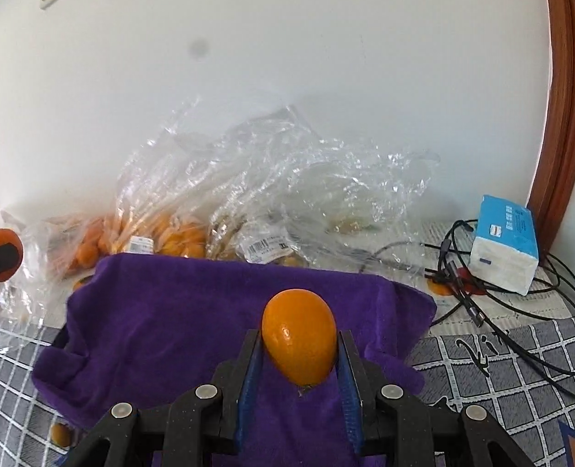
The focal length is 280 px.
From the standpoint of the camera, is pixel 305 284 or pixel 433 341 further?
pixel 305 284

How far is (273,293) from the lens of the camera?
27.8 centimetres

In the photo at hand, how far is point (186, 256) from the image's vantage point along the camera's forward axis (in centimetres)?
33.5

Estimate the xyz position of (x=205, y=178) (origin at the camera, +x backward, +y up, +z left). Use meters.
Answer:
(-0.362, 0.075, 0.109)

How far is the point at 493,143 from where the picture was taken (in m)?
0.334

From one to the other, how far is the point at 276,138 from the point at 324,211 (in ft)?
0.360

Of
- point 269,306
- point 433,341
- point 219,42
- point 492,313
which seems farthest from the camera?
point 219,42

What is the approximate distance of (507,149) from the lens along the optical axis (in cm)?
33.4

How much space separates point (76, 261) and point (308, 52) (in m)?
0.447

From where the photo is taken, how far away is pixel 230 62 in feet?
1.041

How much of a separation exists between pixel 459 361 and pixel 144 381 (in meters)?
0.288

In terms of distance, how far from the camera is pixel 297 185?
331mm

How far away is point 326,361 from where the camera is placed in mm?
101

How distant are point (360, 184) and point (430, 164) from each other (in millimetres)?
95

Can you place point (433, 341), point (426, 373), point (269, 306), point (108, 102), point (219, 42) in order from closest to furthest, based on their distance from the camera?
point (269, 306), point (426, 373), point (433, 341), point (219, 42), point (108, 102)

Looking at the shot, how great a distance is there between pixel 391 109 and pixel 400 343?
0.290 meters

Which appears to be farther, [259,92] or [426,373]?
[259,92]

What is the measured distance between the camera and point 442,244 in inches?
13.22

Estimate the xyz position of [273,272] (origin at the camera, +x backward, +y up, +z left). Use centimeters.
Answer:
(-27.7, -3.9, 1.4)

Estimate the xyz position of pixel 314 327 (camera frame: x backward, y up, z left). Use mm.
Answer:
(-104, -36, -10)

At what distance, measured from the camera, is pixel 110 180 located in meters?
0.411

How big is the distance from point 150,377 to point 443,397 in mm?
257

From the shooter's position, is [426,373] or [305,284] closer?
[426,373]
